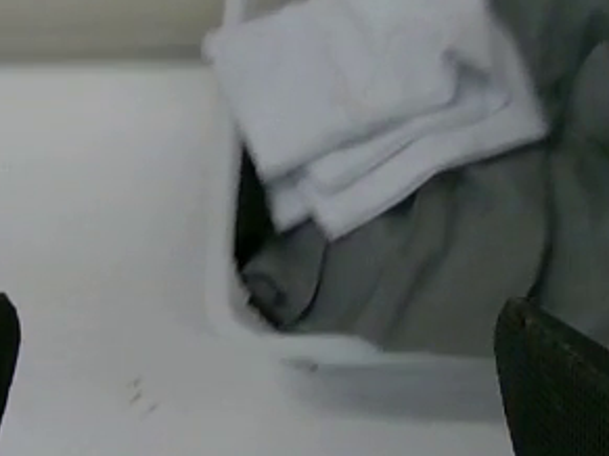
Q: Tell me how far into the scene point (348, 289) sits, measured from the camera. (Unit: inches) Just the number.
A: 19.1
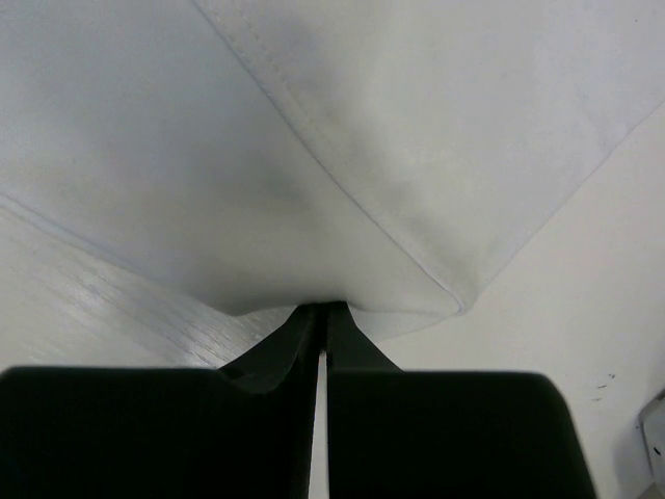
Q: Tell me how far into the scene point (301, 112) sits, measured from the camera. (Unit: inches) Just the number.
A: 4.9
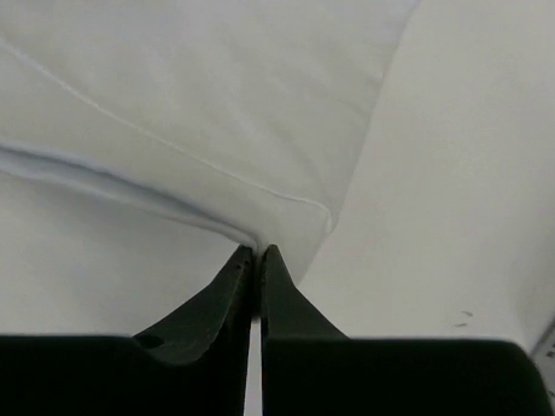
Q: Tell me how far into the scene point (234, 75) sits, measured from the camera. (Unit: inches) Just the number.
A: 11.5
